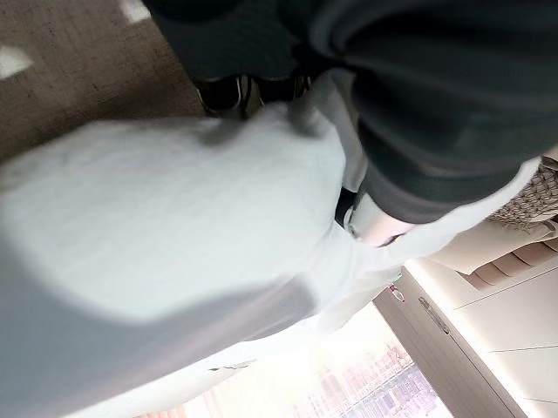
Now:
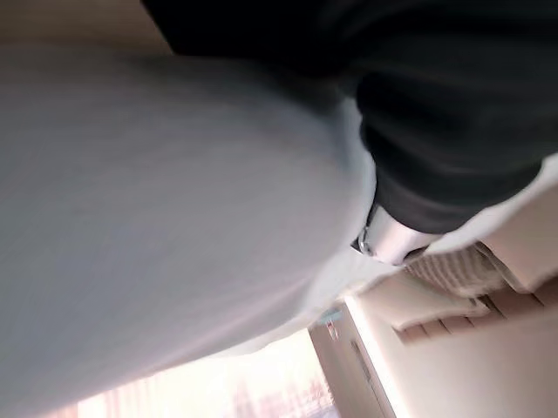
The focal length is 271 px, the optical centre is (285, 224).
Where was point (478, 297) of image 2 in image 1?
[552, 219]
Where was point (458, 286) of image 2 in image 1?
[534, 214]
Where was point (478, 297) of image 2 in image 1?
[552, 219]
